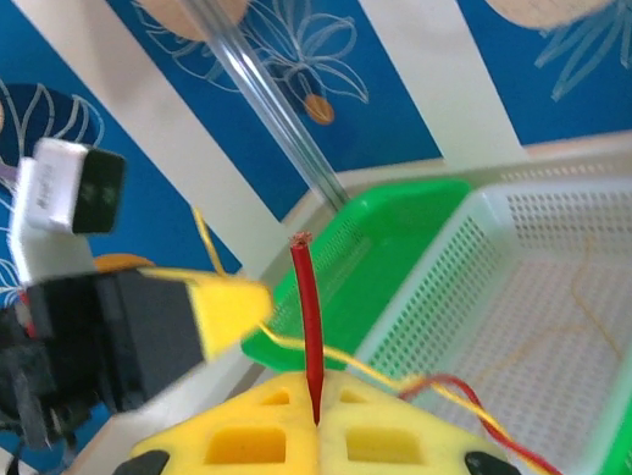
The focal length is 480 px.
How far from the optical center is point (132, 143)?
72.1cm

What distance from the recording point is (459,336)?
60.5 centimetres

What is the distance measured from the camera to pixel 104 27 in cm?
69.2

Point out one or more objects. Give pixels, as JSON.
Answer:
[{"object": "thin red wire", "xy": [310, 314]}]

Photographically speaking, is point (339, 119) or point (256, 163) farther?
point (256, 163)

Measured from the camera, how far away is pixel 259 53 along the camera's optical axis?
2.625ft

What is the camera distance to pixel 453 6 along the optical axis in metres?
0.549

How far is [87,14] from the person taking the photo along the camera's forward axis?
0.677 m

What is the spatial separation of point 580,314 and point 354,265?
0.387 metres

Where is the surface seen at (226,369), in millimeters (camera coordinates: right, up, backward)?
(-154, -226, -825)

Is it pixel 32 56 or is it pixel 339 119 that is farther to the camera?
pixel 339 119

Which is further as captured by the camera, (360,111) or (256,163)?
(256,163)

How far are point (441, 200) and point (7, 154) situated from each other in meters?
0.617

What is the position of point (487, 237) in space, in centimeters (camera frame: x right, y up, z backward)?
(23.2, 0.0, -65.0)

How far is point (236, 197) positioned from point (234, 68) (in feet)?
0.718

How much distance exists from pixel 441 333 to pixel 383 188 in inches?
12.31

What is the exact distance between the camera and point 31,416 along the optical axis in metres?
0.188

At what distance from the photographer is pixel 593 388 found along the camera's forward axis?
47.0cm
